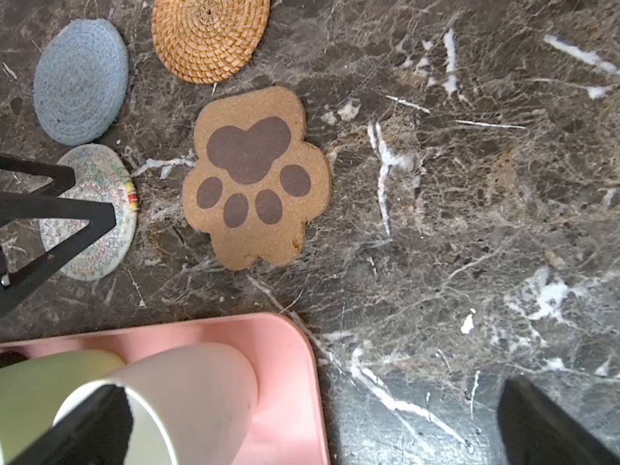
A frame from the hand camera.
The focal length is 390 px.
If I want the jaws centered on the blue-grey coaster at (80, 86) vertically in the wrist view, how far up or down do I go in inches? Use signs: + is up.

0.3

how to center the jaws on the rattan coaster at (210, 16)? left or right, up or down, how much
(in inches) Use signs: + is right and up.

[-3.3, 2.4]

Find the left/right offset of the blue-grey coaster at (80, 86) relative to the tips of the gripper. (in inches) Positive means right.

-8.2

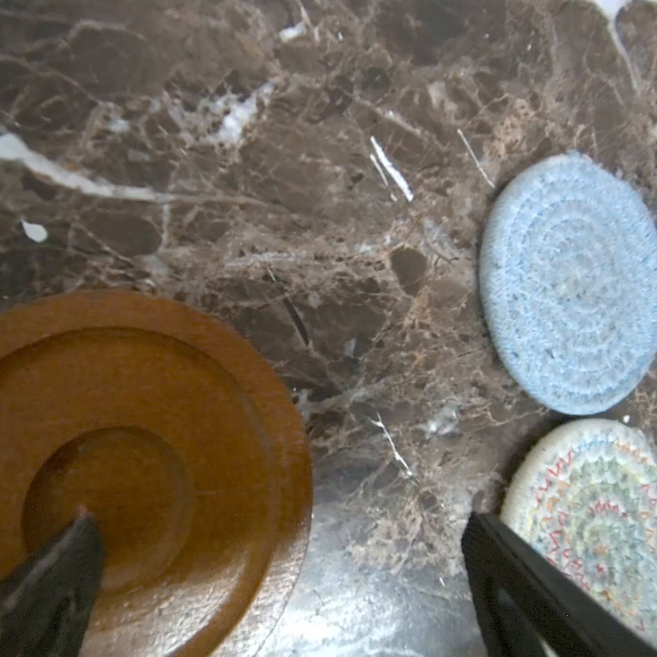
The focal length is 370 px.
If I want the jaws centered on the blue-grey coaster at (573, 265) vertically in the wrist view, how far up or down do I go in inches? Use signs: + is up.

1.6

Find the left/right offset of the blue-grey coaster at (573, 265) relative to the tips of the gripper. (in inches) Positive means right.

4.9

